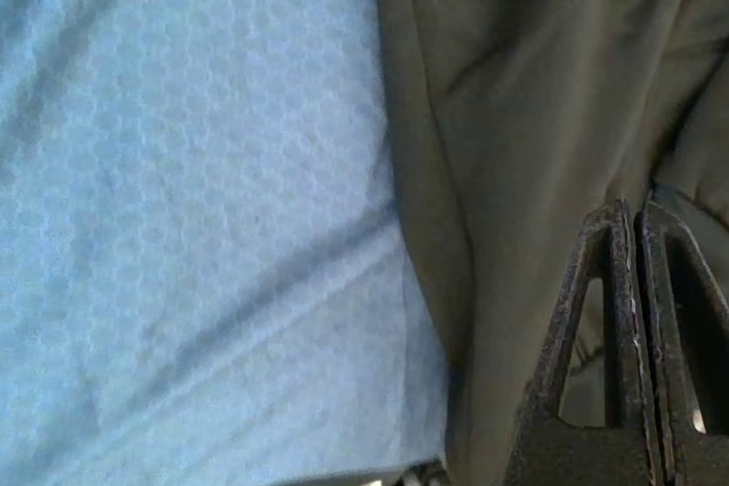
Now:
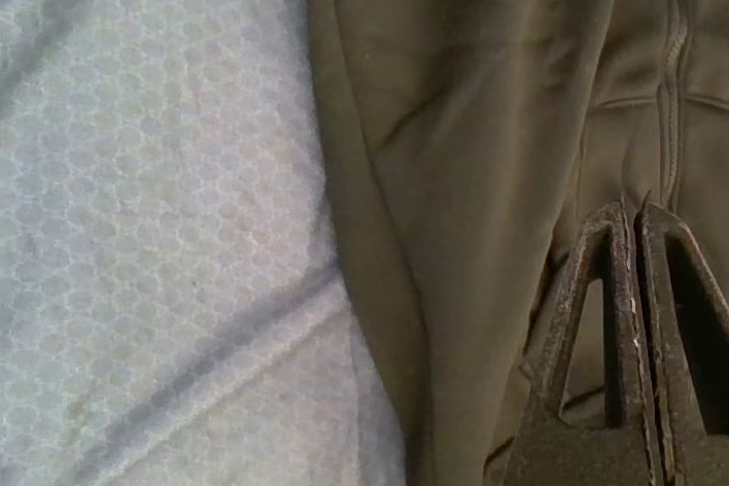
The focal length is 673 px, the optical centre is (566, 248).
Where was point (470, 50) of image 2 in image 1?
out of view
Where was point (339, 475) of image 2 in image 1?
[385, 398]
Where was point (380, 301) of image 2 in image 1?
[433, 247]
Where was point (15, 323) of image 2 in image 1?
[95, 252]
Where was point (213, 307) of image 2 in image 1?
[274, 243]
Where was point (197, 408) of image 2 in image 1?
[257, 336]
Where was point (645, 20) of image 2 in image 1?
out of view
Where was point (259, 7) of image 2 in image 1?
out of view
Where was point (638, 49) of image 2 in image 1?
out of view
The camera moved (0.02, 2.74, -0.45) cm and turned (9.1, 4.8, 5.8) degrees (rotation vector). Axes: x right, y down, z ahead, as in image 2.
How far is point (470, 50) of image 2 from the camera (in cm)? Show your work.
Match in image 1: out of view, so can't triangulate
Depth by eye ~ 26.7 cm
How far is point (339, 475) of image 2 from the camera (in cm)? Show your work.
Match in image 1: (385, 398)
Lens distortion: small
With the camera's turn undone = (385, 398) rotated by (-9.1, -4.8, -5.8) degrees = (335, 543)
Disparity in y = 543 - 475 = 68 px
Pixels from centre = 543 - 248 = 295 px
Depth = (focal length * move down - pixels from centre * move ahead) / disparity = (673 * 2.74 - 295 * (-0.45)) / 68 = (1844.02 - (-132.75)) / 68 = 1976.77 / 68 = 29.1 cm
